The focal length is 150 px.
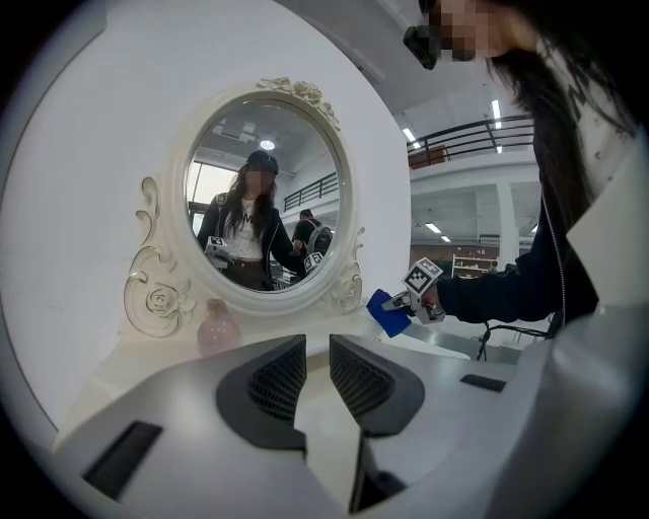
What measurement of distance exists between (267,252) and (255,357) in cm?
32.5

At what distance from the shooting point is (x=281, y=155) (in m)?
0.38

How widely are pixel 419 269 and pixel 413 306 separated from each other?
0.333ft

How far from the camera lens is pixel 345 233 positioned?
497 millimetres

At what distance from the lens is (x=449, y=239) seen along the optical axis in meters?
4.56

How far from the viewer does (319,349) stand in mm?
315

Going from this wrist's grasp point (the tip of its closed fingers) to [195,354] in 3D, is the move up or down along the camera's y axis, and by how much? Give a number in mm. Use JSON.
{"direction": "down", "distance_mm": 127}

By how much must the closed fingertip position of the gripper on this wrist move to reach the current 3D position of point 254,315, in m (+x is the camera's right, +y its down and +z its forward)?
(-0.164, 0.076, 0.210)

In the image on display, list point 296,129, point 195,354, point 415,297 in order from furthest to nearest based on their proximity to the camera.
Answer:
point 296,129 > point 415,297 > point 195,354

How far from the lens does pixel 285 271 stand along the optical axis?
405mm

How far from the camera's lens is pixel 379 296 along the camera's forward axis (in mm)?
469

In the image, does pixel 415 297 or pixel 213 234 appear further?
pixel 415 297

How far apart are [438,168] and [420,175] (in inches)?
14.12

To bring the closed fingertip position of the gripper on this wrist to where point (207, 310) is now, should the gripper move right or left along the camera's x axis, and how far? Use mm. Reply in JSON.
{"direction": "left", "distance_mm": 233}

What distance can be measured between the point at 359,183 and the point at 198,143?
50.4cm

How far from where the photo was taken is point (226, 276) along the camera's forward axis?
0.29 metres

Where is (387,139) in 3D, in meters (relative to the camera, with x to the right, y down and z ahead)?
(0.383, -0.702, 0.717)

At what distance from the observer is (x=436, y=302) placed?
332 mm

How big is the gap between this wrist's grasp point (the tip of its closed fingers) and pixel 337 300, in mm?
396

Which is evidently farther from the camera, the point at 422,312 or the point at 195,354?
the point at 422,312

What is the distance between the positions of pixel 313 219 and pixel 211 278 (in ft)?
1.06

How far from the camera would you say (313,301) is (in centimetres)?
42.9

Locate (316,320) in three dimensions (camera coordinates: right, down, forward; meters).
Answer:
(-0.017, 0.189, 0.449)

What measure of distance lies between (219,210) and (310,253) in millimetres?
272

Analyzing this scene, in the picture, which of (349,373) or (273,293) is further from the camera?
(273,293)

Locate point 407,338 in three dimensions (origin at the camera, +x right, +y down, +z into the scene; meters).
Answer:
(0.351, 0.327, 0.544)

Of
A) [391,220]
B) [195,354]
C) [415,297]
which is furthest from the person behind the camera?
[391,220]
